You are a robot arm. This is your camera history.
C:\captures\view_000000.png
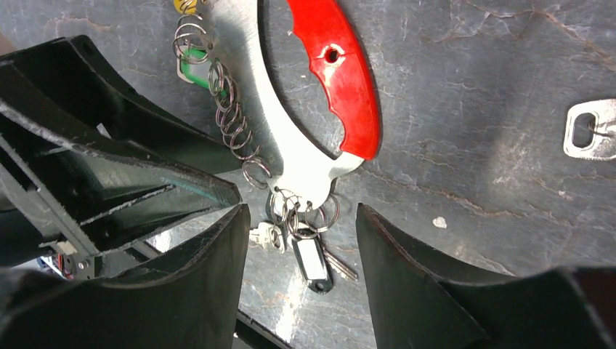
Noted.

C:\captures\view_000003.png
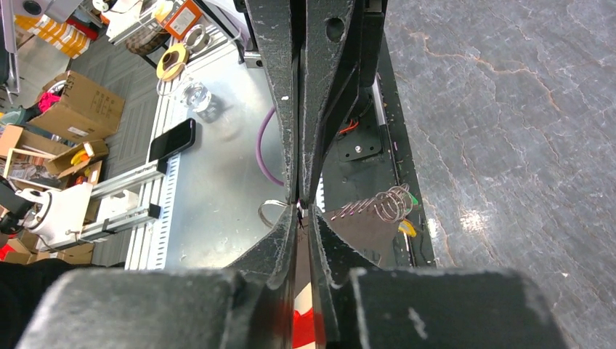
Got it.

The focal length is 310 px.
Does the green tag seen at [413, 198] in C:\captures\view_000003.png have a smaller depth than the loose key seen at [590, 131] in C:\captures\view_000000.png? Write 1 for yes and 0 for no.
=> 0
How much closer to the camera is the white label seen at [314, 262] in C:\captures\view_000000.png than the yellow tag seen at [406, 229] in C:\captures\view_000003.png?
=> 0.211 m
